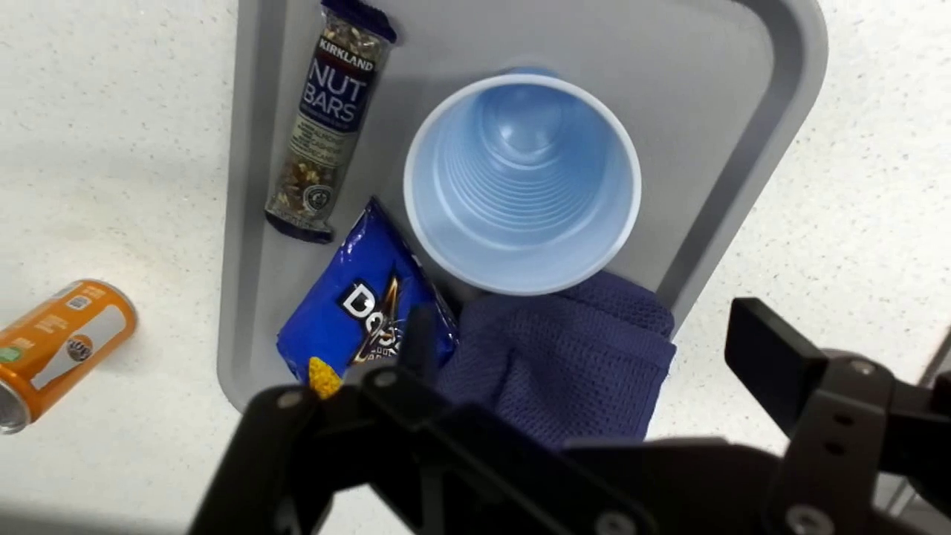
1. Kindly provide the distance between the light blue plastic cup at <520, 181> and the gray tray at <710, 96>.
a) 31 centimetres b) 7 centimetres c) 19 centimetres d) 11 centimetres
d)
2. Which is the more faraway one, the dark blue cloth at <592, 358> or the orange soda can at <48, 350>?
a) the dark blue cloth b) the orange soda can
b)
